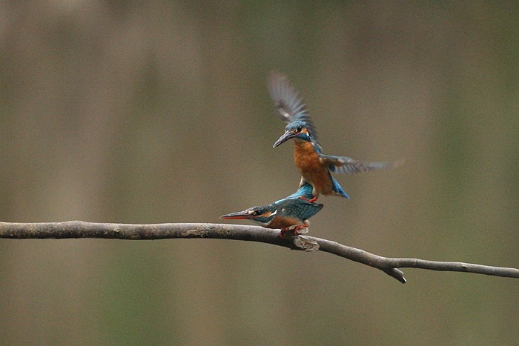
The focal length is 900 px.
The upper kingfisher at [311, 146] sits 111.7 centimeters from the camera.
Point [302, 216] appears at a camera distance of 109.9 centimeters.
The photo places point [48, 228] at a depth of 106.5 centimeters.
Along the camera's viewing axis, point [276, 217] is 107.5 centimeters out.
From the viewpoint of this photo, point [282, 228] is 108.6 centimeters away.
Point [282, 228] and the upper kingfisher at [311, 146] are 11.1 centimeters apart.
